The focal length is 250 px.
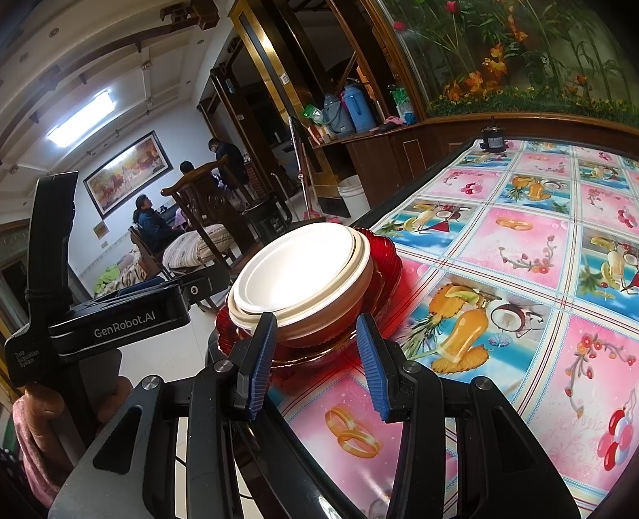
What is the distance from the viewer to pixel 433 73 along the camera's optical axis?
1.03 m

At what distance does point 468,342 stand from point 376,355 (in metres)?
0.13

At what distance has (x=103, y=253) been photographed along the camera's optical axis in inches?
134.31

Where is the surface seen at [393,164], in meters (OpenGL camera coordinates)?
(0.476, 0.606, -1.464)

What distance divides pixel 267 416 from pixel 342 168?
217.2cm

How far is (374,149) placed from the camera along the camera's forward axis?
4.931ft

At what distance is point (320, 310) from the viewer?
0.568 feet

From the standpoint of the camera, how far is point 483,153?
1.535 ft

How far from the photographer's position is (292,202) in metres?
3.38

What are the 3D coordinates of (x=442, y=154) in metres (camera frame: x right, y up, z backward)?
(0.748, 0.635, -1.289)

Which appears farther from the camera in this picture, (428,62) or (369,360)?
(428,62)

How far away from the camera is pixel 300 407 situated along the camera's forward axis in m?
0.18

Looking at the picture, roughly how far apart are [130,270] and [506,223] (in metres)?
4.61

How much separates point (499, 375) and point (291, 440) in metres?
0.16

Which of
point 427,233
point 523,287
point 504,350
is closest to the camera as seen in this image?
point 504,350

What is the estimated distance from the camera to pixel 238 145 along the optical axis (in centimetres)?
381.3

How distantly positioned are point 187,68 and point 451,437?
465.2 cm

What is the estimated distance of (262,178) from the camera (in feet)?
11.84

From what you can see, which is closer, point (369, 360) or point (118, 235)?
point (369, 360)

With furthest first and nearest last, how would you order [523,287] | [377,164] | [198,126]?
[198,126] > [377,164] > [523,287]

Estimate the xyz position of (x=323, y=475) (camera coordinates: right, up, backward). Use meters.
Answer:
(0.003, -0.150, -0.125)

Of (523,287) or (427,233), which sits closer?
(523,287)

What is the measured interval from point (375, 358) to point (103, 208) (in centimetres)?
526.8
